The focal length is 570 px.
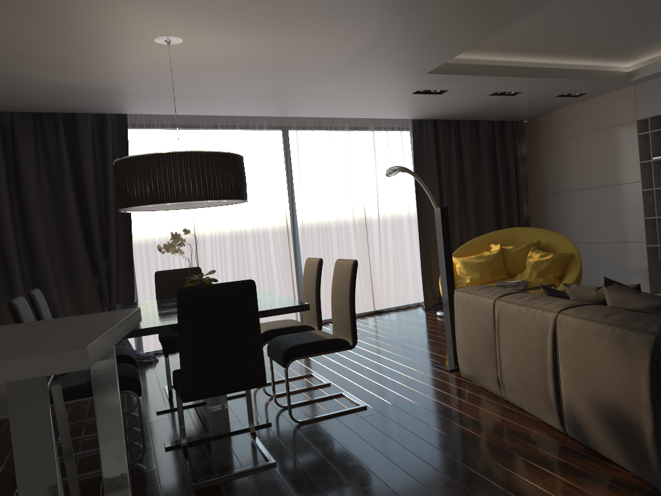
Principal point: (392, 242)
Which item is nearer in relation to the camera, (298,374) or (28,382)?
(28,382)

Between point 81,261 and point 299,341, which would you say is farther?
point 81,261

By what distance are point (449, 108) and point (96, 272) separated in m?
4.32

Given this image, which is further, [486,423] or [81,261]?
[81,261]

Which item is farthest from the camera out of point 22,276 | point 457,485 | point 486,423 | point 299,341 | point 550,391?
point 22,276

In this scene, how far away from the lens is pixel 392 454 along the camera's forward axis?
2900 millimetres

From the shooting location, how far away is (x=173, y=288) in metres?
4.71

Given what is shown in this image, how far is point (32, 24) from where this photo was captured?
3.26 meters

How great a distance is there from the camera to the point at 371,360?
498 centimetres

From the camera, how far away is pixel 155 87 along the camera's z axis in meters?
4.78

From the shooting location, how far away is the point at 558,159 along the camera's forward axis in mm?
7716

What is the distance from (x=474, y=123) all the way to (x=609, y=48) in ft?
8.99

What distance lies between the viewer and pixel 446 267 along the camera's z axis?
4.46 m

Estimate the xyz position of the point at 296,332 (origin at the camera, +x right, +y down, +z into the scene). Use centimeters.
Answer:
(-71, 67, 420)

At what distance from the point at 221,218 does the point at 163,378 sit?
2.15 metres

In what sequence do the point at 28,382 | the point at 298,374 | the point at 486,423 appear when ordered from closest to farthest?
the point at 28,382 → the point at 486,423 → the point at 298,374

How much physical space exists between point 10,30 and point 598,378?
372 cm

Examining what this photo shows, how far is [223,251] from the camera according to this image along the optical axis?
655 centimetres

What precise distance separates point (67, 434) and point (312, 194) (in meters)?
5.34

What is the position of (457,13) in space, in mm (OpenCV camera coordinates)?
(421, -1491, 3697)

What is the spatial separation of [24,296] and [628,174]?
6471mm

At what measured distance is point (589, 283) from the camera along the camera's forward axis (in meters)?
7.39

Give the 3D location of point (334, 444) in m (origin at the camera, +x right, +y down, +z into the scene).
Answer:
(-0.32, 1.11, 3.11)
